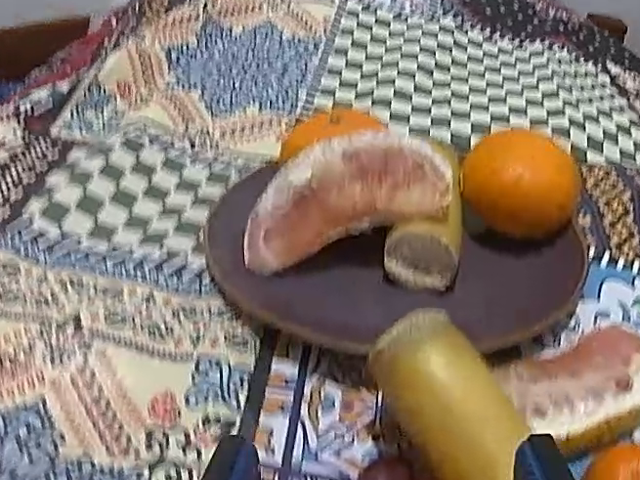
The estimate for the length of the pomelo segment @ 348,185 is 9.7 cm.
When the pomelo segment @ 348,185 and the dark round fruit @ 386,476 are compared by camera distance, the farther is the pomelo segment.
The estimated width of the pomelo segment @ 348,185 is 4.6 cm.
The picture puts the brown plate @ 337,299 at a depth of 27.6 cm.
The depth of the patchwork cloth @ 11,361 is 21.8 cm.
